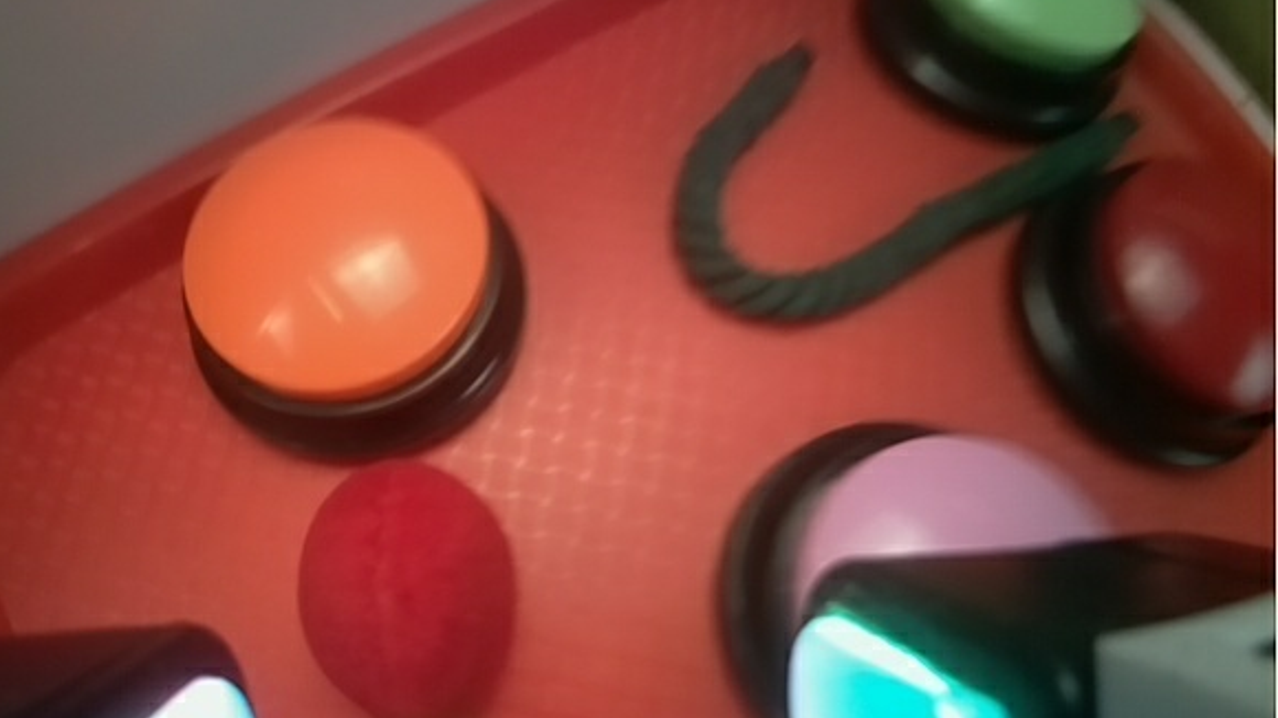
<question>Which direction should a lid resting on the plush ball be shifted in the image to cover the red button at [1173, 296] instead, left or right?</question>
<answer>right</answer>
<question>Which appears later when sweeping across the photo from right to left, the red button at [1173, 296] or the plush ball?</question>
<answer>the plush ball</answer>
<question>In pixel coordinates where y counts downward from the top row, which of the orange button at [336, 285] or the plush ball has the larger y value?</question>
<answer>the plush ball</answer>
